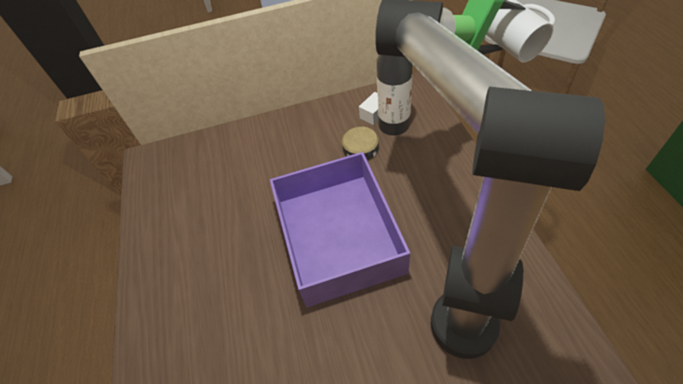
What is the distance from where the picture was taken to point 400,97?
0.907 metres

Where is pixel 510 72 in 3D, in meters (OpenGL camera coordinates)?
(0.984, 0.700, -2.433)

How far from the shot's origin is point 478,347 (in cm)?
66.2

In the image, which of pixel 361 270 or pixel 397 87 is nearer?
pixel 361 270

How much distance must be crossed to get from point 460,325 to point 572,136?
1.285 ft

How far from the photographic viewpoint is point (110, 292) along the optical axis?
1.819 metres

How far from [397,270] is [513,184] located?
405 millimetres

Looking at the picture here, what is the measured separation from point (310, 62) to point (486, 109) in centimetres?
88.9

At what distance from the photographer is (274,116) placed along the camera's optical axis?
3.550 feet

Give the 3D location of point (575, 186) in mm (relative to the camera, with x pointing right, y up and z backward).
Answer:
(202, 5, -361)

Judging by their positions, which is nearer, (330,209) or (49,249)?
(330,209)

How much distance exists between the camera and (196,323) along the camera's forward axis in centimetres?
76.7

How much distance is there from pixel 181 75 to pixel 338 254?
2.150 feet

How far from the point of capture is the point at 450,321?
26.00 inches

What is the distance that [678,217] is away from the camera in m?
1.777

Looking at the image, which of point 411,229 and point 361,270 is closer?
point 361,270

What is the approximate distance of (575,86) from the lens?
2311mm
